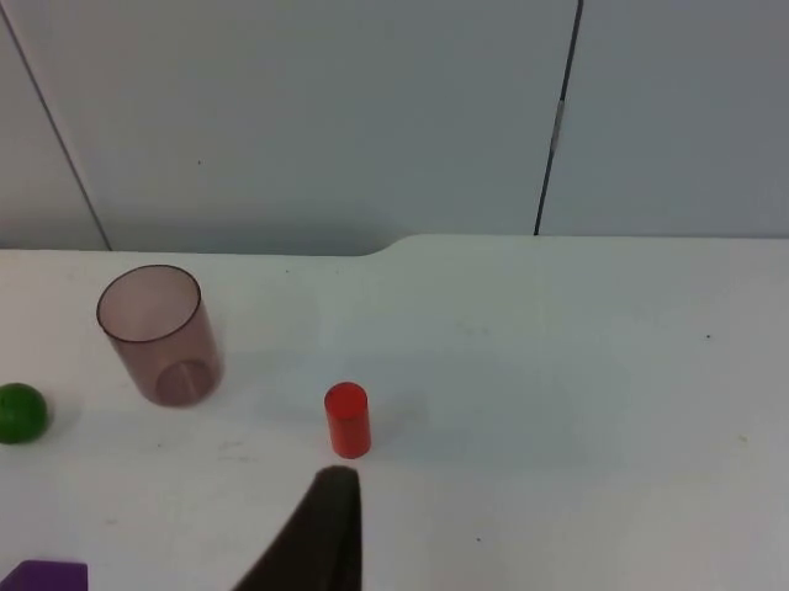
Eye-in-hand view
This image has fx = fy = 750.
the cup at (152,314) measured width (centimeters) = 6.6
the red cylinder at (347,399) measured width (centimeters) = 2.7
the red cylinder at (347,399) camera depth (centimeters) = 51.0
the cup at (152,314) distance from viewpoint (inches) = 21.9
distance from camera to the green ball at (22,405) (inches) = 21.3
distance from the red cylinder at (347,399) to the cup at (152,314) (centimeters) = 16.4
